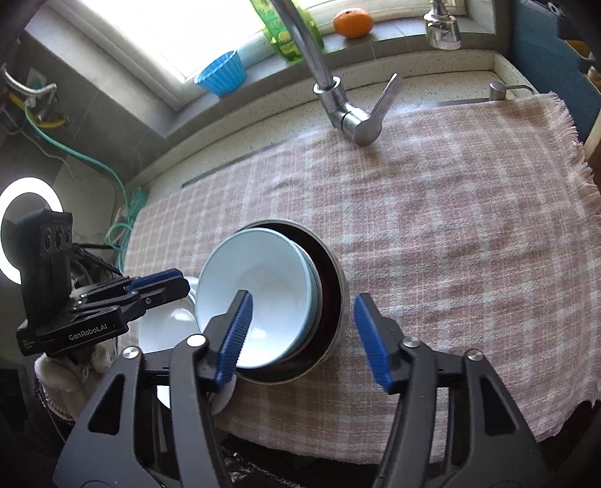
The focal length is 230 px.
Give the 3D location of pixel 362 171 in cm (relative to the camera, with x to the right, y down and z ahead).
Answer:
(7.3, -8.0, 26.5)

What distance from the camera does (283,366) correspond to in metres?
0.166

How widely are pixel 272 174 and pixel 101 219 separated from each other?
0.688 meters

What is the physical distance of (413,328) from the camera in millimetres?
189

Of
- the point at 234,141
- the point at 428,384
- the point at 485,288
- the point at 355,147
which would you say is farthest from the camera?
the point at 234,141

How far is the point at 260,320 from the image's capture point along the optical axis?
184 millimetres

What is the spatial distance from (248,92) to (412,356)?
0.490 metres

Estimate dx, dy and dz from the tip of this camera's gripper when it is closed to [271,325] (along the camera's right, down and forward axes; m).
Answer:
(-0.025, 0.034, 0.047)

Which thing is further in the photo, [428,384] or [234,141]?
[234,141]

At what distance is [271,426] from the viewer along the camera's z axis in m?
0.208

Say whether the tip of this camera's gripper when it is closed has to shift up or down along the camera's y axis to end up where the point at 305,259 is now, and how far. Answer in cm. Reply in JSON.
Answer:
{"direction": "up", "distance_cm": 2.1}

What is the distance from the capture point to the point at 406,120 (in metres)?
0.263

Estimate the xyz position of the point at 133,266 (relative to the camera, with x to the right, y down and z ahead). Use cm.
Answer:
(-40.3, 7.0, 44.6)

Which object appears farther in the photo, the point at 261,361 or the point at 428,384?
the point at 261,361

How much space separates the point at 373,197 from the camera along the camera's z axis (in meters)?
0.251

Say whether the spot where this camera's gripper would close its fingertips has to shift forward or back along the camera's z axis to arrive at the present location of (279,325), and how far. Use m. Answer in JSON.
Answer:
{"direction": "forward", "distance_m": 0.044}

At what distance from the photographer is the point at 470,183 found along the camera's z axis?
20.2 cm

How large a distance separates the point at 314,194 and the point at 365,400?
242mm

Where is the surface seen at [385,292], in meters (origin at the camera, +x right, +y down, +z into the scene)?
(0.082, 0.054, 0.214)

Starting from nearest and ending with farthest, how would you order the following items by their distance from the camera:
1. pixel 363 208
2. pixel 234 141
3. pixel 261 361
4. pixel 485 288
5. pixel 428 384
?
pixel 428 384 < pixel 261 361 < pixel 485 288 < pixel 363 208 < pixel 234 141

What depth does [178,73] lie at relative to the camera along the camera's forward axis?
16.95 inches

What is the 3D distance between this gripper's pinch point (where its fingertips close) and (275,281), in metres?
0.061

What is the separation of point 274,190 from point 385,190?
14.9 centimetres

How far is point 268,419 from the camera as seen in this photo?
8.38 inches

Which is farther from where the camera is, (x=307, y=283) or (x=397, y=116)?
(x=397, y=116)

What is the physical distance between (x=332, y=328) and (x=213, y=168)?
426mm

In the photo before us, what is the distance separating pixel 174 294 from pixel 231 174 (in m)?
0.259
